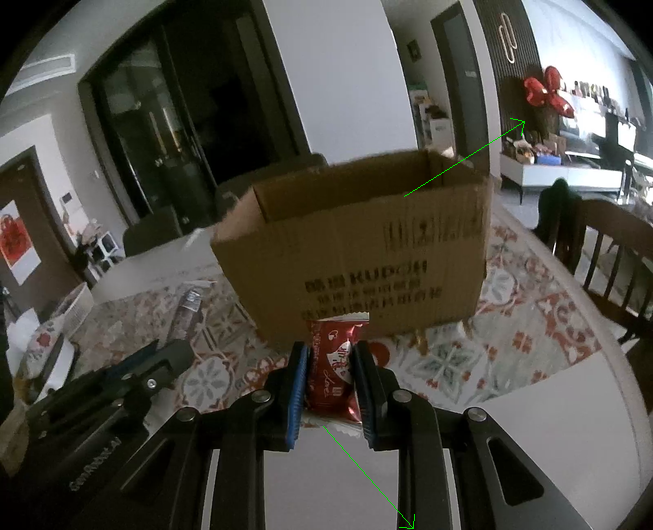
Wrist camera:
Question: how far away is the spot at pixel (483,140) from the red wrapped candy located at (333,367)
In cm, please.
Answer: Straight line: 307.2 cm.

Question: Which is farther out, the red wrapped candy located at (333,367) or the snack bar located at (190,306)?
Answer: Farther: the snack bar

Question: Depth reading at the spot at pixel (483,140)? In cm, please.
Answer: Approximately 209.9 cm.

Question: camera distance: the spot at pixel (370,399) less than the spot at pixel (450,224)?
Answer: Yes

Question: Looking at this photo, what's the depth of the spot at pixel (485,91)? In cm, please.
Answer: 154.8 cm, roughly.

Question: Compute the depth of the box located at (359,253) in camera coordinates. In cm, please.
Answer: Roughly 18.8 cm.

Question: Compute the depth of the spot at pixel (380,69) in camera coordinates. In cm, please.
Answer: 93.7 cm, roughly.

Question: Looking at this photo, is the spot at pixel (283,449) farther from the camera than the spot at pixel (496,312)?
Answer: No

